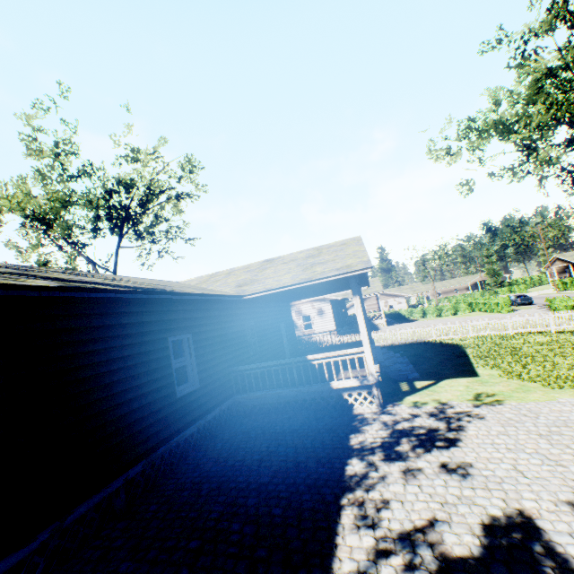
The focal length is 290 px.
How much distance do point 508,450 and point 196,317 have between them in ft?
27.7

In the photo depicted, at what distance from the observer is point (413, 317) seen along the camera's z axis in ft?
155

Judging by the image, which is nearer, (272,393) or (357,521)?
(357,521)

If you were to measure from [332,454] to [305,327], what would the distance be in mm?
42333

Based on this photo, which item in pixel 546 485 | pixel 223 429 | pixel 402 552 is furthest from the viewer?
pixel 223 429

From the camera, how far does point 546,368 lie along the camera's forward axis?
37.2ft

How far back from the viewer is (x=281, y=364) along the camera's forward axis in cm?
1586

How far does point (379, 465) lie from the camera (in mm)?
5836

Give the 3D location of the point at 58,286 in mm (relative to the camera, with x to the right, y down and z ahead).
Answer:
(-3093, -6, 3889)

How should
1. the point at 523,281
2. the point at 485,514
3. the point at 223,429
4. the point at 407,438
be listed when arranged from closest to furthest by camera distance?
the point at 485,514 → the point at 407,438 → the point at 223,429 → the point at 523,281

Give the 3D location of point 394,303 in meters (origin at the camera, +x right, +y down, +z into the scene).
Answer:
(18.94, 2.93, 50.72)

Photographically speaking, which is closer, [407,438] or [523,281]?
[407,438]

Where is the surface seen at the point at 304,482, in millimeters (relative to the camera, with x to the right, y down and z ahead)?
(338, 3765, 5539)

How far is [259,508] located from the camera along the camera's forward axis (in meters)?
4.94

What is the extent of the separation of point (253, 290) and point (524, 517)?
318 inches

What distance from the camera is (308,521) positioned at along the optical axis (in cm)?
450

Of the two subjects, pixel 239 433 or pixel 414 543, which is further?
pixel 239 433

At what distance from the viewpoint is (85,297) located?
439 cm

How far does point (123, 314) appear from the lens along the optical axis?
645 centimetres

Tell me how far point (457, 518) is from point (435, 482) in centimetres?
87

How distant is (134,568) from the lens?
4.04 meters

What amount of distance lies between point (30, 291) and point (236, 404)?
26.1 ft

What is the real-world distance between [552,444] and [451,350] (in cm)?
1150
